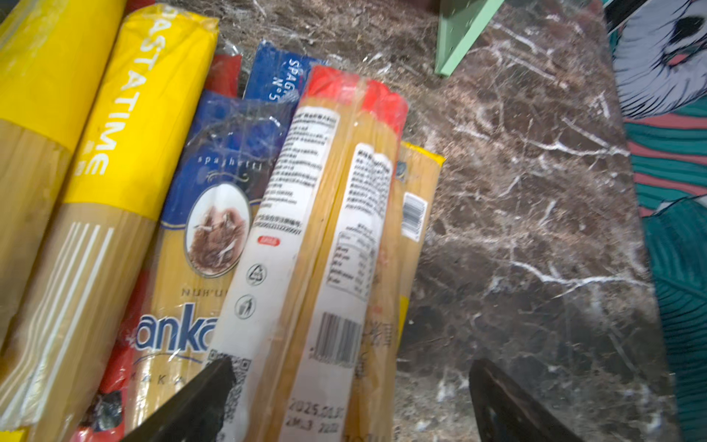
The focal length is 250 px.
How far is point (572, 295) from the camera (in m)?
0.275
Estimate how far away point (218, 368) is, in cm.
8.5
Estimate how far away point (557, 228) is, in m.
0.294
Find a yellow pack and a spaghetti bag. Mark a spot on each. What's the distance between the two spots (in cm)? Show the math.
Yellow pack: at (121, 171), depth ≈ 13.9 cm
Spaghetti bag: at (89, 260), depth ≈ 12.7 cm
Difference in the image plane ≈ 4.6 cm
Depth difference = 13.9 − 12.7 = 1.2 cm
Straight-line distance = √(difference in the image plane² + depth difference²) = √(4.6² + 1.2²) = 4.8 cm
